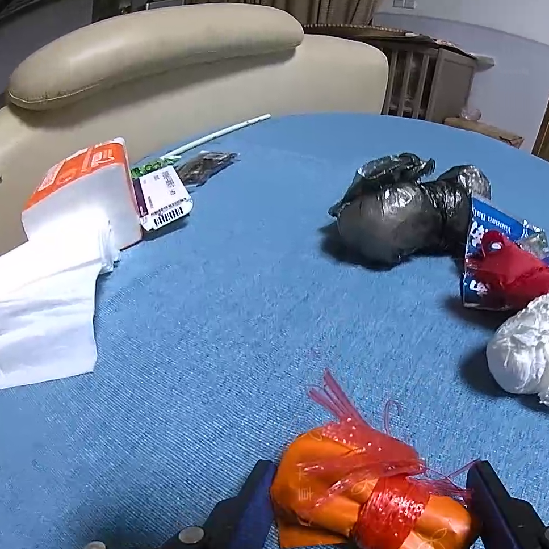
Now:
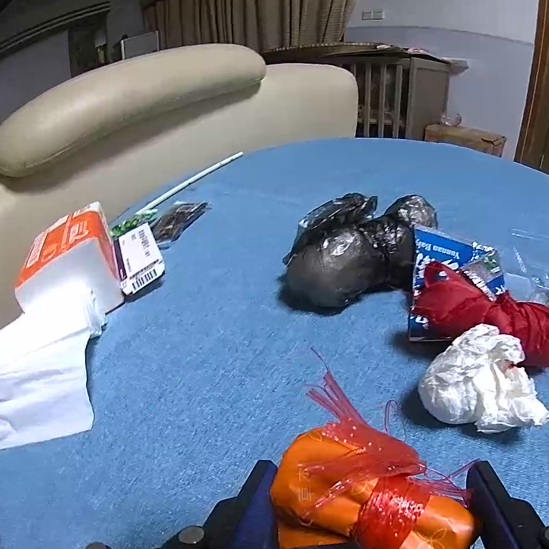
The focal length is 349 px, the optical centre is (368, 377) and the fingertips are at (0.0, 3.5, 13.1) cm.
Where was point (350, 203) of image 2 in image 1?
[408, 161]
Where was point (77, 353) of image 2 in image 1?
[86, 284]
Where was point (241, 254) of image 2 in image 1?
[275, 204]
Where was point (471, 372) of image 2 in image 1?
[545, 338]
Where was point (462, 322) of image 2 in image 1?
[528, 290]
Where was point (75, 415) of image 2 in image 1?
[75, 355]
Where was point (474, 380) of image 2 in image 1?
[546, 347]
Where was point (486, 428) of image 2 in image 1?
out of view
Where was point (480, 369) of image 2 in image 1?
out of view
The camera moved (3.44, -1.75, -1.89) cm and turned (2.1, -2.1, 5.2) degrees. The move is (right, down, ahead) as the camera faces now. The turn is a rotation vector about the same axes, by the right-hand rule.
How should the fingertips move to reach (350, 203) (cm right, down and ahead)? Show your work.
In image 1: (408, 161)
Lens distortion: too large to triangulate
Depth ≈ 22.8 cm
Right of the camera ≈ -1.3 cm
Down from the camera ≈ -12.5 cm
Offset = (right, down, depth) - fingertips = (-1.3, -12.5, 22.8) - (0.0, 3.5, 13.1) = (-1.3, -16.0, 9.7) cm
Between the fingers? no
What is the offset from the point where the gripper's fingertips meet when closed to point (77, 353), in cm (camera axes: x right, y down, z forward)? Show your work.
In image 1: (86, 284)
Lens distortion: too large to triangulate
Depth ≈ 17.4 cm
Right of the camera ≈ -19.6 cm
Down from the camera ≈ -1.6 cm
Offset = (right, down, depth) - fingertips = (-19.6, -1.6, 17.4) - (0.0, 3.5, 13.1) = (-19.6, -5.1, 4.3) cm
Between the fingers? no
